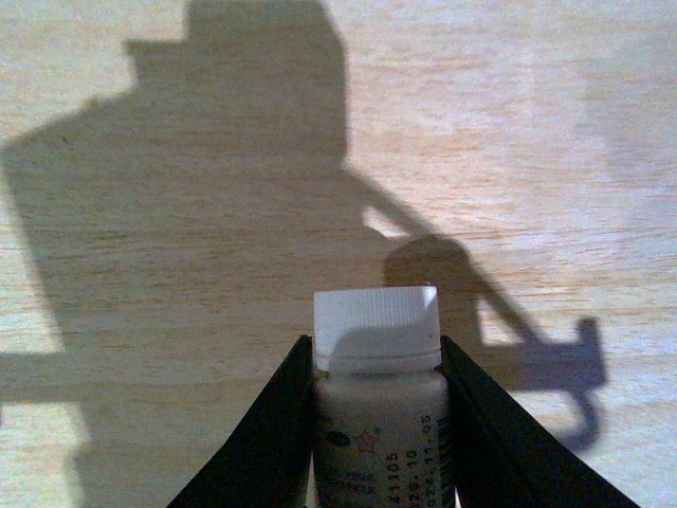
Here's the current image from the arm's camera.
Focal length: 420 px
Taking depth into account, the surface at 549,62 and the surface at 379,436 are 11.6 centimeters apart.
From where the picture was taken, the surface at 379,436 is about 7.6 centimeters away.
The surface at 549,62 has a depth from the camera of 12.3 centimeters.
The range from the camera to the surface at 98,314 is 12.0 centimeters.
